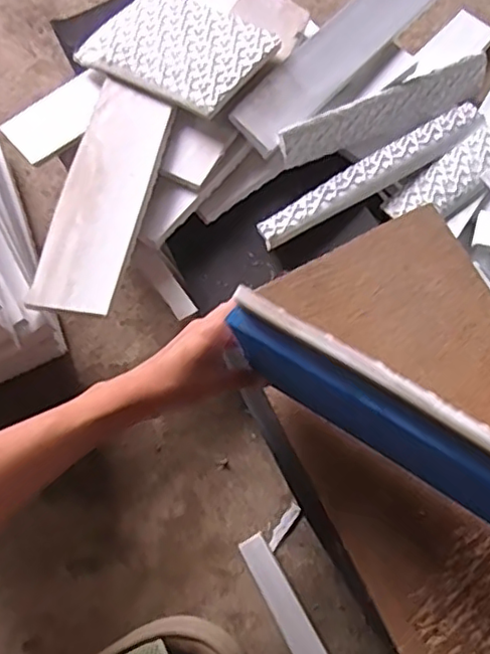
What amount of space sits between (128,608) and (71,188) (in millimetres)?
392

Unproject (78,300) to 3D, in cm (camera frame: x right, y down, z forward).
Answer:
(-14.5, -2.3, 55.6)

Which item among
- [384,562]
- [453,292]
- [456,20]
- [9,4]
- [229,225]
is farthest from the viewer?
[9,4]

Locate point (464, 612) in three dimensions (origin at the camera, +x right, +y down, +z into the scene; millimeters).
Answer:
(170, 221, 474)

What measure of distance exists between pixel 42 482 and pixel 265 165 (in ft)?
1.204

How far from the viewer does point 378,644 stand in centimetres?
54.7

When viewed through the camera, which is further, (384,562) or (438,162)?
(438,162)

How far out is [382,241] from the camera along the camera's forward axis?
58.7 cm

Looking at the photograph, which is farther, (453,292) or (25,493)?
(453,292)

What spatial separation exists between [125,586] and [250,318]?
331 millimetres

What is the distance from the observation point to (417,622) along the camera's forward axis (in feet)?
1.568

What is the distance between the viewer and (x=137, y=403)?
43.4cm

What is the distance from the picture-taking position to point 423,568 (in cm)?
49.0

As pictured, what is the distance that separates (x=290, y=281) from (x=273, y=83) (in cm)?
20.1

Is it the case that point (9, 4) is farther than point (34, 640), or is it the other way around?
point (9, 4)

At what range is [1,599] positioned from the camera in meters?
0.592

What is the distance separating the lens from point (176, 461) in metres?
0.624

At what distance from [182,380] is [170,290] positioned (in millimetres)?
172

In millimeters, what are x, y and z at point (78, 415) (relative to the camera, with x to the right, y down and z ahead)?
(-109, 58, 417)

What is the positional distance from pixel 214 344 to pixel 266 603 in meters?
0.266

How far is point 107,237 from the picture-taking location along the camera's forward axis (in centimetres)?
57.2

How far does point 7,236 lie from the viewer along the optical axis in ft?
2.038

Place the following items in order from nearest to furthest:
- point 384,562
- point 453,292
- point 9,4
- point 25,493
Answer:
point 25,493 → point 384,562 → point 453,292 → point 9,4
